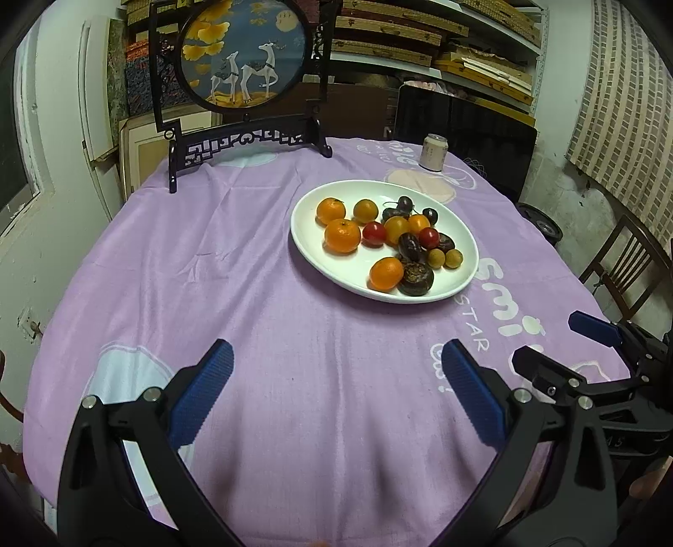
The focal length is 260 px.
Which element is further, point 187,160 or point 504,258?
point 187,160

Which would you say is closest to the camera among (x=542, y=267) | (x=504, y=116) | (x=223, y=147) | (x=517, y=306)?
(x=517, y=306)

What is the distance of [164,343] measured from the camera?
0.207m

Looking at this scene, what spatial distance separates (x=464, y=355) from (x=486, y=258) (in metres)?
0.323

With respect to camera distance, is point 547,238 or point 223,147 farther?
point 547,238

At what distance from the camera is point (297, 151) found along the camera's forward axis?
1.999ft

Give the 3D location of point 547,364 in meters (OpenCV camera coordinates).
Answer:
(0.118, 0.054, 0.101)

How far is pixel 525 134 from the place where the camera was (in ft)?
3.639

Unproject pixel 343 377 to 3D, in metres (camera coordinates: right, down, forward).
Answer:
(0.007, 0.098, 0.214)

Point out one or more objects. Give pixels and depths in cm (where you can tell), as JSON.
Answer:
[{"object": "wooden chair", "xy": [626, 269]}, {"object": "drink can", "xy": [434, 152], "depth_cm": 57.3}, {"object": "white oval plate", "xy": [309, 240]}, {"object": "black-framed deer screen", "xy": [244, 55], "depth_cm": 37.7}, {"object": "purple cloth", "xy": [252, 294], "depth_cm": 26.4}]

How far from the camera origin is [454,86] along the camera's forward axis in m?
1.119

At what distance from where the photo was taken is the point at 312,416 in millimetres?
184

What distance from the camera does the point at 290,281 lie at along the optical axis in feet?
0.950

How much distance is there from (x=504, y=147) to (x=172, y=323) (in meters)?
1.691

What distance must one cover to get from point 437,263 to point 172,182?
0.503 meters

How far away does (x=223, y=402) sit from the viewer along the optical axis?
0.180 metres

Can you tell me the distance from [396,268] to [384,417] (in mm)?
151

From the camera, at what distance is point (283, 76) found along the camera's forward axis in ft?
1.510
